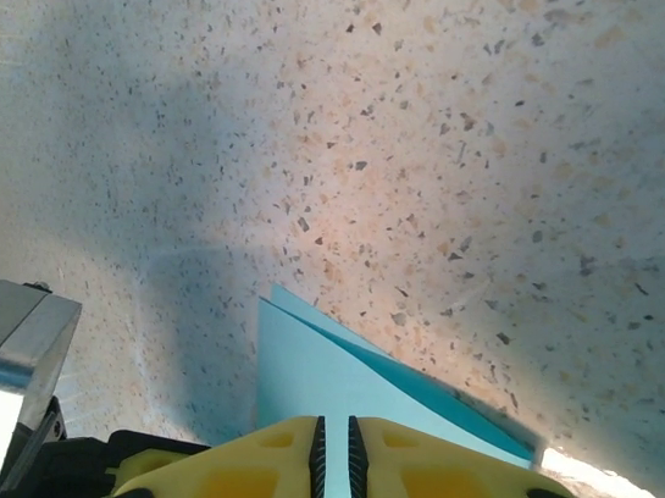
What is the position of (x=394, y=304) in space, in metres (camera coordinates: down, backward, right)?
(0.014, -0.119, 0.015)

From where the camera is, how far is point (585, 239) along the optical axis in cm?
8.5

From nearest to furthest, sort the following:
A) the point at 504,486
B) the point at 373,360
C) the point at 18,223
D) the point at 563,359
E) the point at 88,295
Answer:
the point at 504,486
the point at 563,359
the point at 373,360
the point at 88,295
the point at 18,223

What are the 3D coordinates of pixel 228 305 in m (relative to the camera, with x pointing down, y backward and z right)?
(0.021, -0.178, -0.039)

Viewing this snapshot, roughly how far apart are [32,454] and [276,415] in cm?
7.9

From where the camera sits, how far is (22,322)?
11.7 cm

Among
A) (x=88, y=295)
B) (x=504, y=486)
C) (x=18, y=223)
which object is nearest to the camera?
(x=504, y=486)

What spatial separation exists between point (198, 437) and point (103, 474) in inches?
2.82

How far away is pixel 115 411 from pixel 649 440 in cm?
30.8

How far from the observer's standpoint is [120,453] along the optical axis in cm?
16.0

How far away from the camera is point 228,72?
15.3 centimetres

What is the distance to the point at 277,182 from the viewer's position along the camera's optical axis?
0.144 metres

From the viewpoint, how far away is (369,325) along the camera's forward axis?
12.7 cm

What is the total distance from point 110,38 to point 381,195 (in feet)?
0.551

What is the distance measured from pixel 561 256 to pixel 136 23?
186mm

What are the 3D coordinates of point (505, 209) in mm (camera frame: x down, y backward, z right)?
(-8, -94, 34)

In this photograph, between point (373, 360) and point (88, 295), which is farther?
point (88, 295)

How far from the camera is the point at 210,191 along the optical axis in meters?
0.173

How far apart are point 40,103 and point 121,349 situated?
0.557 ft

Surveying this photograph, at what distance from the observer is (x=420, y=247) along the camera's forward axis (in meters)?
0.111

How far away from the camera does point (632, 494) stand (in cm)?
8.5

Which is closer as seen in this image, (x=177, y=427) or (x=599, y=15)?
(x=599, y=15)

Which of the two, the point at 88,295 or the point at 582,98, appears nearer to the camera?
the point at 582,98
